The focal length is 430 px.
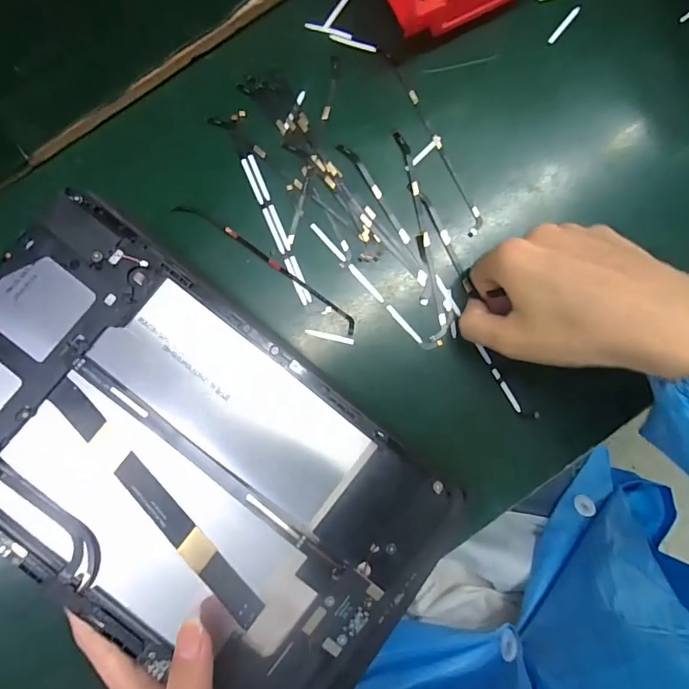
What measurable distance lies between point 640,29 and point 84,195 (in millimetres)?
374

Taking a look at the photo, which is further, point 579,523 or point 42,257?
point 579,523

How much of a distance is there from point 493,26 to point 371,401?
0.263 m

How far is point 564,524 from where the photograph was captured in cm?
38.9

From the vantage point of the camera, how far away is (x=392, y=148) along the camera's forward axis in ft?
0.935

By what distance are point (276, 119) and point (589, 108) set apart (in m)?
0.215

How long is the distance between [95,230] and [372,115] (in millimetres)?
187

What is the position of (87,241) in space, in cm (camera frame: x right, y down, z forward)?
(-12.3, -4.9, 20.6)

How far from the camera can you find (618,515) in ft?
1.334

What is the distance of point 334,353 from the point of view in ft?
0.909

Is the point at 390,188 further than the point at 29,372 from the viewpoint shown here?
Yes

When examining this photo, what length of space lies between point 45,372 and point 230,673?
164mm

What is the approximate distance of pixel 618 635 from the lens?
26.8cm

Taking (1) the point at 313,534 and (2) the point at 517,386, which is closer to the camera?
(1) the point at 313,534

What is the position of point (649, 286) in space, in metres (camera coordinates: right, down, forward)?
(0.136, -0.026, 0.194)

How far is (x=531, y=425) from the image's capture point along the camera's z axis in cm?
28.1

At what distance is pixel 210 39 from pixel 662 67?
0.304 meters

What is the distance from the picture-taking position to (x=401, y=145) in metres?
0.285

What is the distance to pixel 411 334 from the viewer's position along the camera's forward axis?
282mm

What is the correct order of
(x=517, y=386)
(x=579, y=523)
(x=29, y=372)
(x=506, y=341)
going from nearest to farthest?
(x=29, y=372)
(x=506, y=341)
(x=517, y=386)
(x=579, y=523)

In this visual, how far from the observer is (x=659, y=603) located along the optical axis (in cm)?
29.1

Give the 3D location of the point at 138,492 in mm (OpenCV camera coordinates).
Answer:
(-96, 69, 202)

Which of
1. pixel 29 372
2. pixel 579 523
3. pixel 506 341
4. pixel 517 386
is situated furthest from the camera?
pixel 579 523
